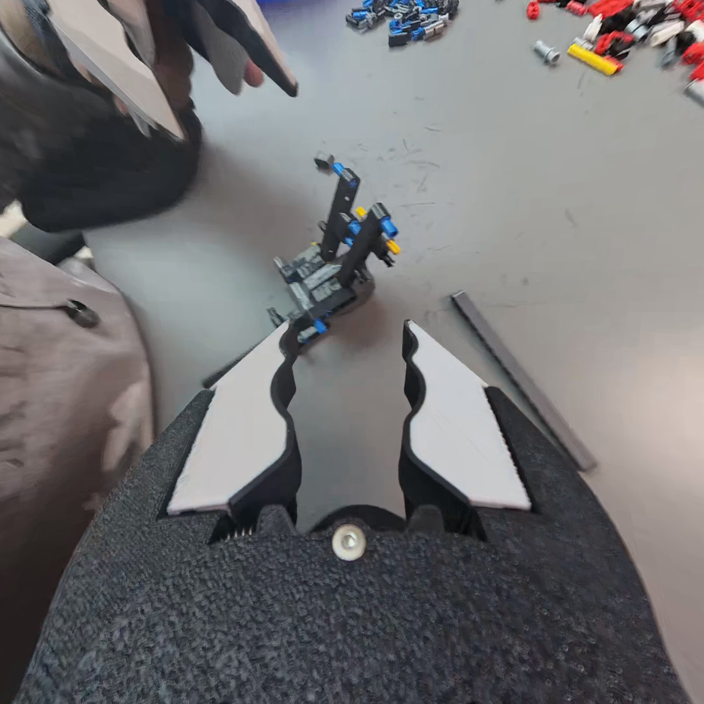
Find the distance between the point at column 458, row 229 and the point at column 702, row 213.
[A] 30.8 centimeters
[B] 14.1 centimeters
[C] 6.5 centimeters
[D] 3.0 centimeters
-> B
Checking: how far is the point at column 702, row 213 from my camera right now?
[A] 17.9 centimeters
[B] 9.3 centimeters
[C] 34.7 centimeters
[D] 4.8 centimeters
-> A
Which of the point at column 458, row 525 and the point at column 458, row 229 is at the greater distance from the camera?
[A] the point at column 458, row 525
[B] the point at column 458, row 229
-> B
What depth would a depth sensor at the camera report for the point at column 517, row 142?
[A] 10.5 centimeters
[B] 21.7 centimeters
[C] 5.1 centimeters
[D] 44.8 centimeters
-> B
